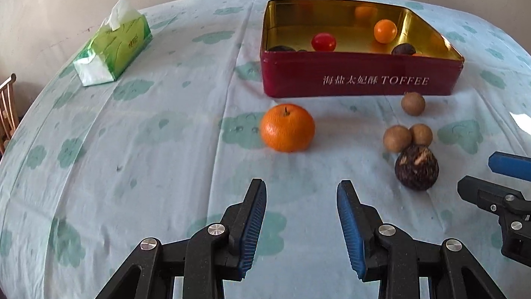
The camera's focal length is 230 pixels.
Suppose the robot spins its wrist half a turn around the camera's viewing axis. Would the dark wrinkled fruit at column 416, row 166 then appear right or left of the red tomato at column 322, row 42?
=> left
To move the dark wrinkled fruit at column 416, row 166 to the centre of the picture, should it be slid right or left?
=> left
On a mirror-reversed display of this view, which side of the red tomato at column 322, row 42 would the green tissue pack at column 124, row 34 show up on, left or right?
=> right
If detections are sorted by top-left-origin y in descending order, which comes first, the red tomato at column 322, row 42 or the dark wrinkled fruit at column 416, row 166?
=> the dark wrinkled fruit
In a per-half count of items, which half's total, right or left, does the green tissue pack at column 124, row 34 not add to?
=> right
